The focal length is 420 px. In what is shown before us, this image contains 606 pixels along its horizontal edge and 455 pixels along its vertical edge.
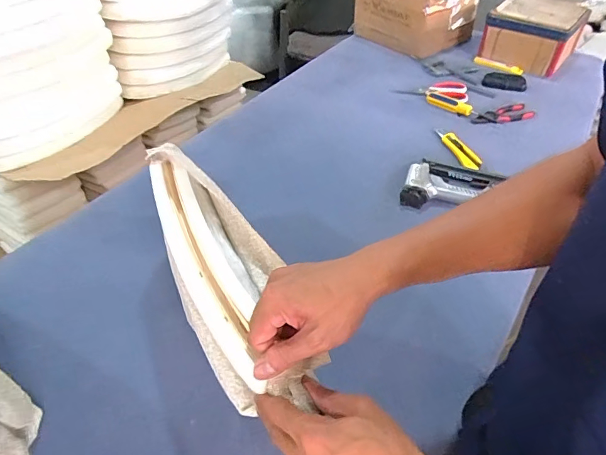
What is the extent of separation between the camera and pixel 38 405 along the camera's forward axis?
537 mm

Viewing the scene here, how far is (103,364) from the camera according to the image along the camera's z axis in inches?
23.21

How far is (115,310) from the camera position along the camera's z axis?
2.154 ft

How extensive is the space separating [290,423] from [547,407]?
0.178 meters

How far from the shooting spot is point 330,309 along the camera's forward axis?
329mm

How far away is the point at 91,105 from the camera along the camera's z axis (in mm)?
1221

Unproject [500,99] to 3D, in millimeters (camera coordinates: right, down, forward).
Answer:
(498, -323, 1068)

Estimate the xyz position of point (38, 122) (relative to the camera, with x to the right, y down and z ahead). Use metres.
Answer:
(-0.685, -0.272, 1.092)

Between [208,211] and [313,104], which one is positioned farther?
[313,104]

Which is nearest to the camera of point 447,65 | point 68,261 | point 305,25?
point 68,261

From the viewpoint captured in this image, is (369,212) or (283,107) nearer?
(369,212)

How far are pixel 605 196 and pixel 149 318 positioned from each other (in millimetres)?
588

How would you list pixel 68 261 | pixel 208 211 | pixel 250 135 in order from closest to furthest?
pixel 208 211
pixel 68 261
pixel 250 135

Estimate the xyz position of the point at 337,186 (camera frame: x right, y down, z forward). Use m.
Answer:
(0.070, -0.083, 0.863)

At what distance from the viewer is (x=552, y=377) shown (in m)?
0.280

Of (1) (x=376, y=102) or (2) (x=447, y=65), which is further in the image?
(2) (x=447, y=65)

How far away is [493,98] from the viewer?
107.4 centimetres

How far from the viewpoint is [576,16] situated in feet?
3.713

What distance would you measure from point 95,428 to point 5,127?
0.856 meters

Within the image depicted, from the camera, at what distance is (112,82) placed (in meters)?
1.277

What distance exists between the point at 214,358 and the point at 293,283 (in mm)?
159

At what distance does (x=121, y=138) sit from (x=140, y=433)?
2.792 feet

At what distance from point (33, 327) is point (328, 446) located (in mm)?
538
